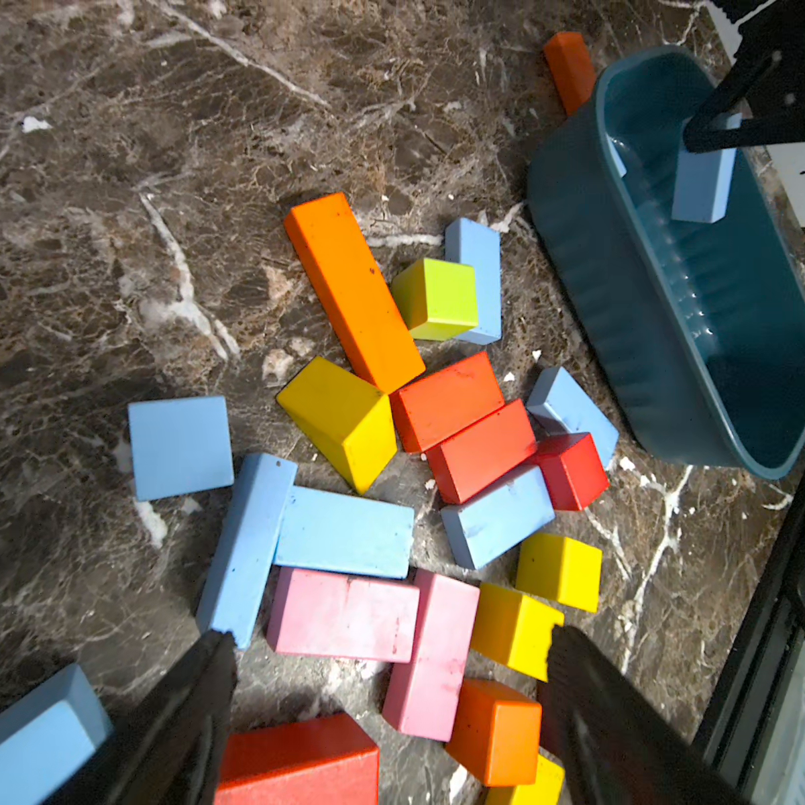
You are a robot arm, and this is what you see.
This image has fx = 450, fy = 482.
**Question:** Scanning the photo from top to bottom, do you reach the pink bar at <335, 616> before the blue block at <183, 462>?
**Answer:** no

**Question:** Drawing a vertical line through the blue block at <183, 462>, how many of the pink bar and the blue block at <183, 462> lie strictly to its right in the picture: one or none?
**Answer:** one

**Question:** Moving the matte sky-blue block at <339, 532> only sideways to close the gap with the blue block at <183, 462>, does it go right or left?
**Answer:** left

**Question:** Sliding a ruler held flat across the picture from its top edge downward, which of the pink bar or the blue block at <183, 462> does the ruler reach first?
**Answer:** the blue block

